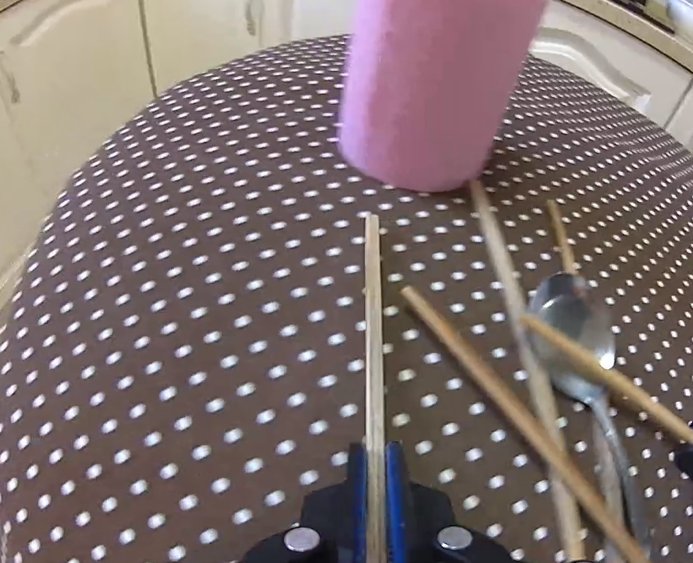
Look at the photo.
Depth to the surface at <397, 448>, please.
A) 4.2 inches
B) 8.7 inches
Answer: A) 4.2 inches
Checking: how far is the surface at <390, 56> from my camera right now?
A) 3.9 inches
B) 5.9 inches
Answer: B) 5.9 inches
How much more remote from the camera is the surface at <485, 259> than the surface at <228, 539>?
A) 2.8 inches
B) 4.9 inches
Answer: A) 2.8 inches
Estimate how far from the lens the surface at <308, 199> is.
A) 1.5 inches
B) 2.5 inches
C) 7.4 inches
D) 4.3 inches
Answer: C) 7.4 inches
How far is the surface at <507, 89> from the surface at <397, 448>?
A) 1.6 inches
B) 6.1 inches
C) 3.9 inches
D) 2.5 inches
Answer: B) 6.1 inches
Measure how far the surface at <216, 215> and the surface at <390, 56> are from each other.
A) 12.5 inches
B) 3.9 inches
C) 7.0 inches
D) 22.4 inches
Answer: B) 3.9 inches
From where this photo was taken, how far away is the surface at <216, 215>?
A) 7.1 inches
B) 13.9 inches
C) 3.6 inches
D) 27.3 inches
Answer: A) 7.1 inches
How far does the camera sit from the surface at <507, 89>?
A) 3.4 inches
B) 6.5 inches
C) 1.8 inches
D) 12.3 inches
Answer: B) 6.5 inches
